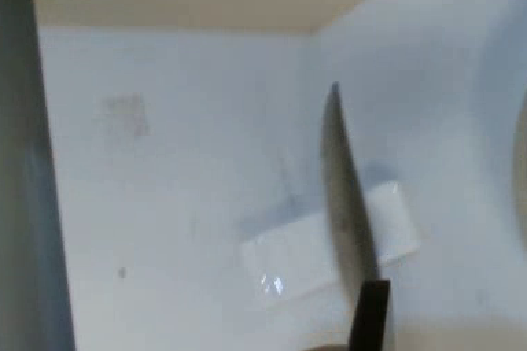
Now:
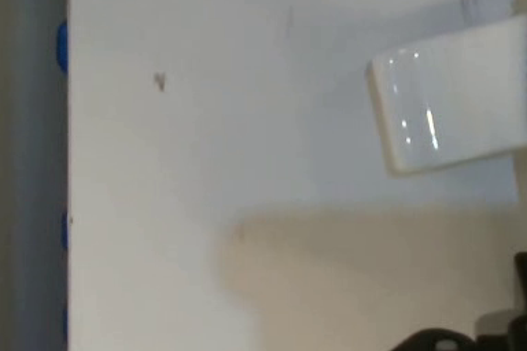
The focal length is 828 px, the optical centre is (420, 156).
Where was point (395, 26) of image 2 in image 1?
[254, 222]
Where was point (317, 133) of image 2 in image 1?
[217, 292]
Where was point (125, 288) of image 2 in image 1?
out of view
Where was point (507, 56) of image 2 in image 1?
[316, 233]
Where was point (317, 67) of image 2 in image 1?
[212, 252]
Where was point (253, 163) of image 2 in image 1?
[182, 316]
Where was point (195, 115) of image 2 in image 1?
[144, 291]
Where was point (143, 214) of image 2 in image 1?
out of view
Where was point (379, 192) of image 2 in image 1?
[258, 322]
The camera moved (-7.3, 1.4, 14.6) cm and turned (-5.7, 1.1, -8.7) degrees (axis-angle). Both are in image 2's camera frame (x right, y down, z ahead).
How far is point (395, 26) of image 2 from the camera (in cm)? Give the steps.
Same point in image 1: (254, 222)
Lens distortion: small
Corrected for the turn = (254, 222) rotated by (5.7, -1.1, 8.7) degrees = (236, 113)
Disparity in x = 236 - 395 = -159 px
Pixels from centre = 236 - 420 = -184 px
Depth = (focal length * move right - pixels from centre * move ahead) / disparity = (828 * (-7.3) - (-184) * 14.6) / (-159) = (-6044.4 - (-2686.4)) / (-159) = -3358 / (-159) = 21.1 cm
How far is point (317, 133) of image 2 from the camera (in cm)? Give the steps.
Same point in image 1: (217, 292)
Lens distortion: small
Corrected for the turn = (217, 292) rotated by (5.7, -1.1, 8.7) degrees = (190, 176)
Disparity in x = 190 - 317 = -127 px
Pixels from centre = 190 - 420 = -230 px
Depth = (focal length * move right - pixels from centre * move ahead) / disparity = (828 * (-7.3) - (-230) * 14.6) / (-127) = (-6044.4 - (-3358)) / (-127) = -2686.4 / (-127) = 21.2 cm
